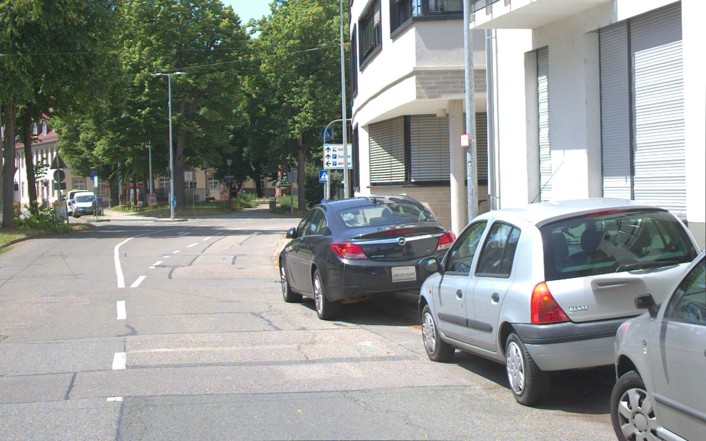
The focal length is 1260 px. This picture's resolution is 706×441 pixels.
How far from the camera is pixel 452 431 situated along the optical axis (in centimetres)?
847

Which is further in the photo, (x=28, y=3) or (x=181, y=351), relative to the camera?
(x=28, y=3)

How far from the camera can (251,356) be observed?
40.9 ft

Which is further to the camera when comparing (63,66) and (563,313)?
(63,66)

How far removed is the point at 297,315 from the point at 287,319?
2.19 feet

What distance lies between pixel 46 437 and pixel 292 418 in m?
1.71

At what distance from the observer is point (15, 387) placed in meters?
10.5

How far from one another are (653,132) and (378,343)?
4328 millimetres

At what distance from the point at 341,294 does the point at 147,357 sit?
3225 millimetres

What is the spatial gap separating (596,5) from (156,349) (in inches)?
263

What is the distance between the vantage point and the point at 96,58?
5160 cm

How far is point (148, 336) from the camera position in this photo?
14222 millimetres

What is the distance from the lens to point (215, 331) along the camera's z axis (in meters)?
14.8

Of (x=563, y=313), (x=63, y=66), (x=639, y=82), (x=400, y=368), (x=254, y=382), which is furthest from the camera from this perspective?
(x=63, y=66)

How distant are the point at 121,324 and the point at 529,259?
777 centimetres

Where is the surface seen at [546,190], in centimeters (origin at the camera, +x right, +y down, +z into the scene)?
(291, -37, 1877)

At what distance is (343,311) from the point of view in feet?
51.2

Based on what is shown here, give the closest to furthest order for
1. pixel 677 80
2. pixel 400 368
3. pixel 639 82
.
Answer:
pixel 400 368
pixel 677 80
pixel 639 82

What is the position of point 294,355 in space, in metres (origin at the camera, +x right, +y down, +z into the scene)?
(-0.56, 1.37, 12.46)

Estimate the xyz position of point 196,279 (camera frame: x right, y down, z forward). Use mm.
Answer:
(-3011, 1226, 24582)

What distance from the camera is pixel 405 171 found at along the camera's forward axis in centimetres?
3338

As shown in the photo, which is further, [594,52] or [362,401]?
[594,52]

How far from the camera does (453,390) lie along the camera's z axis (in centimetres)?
1020
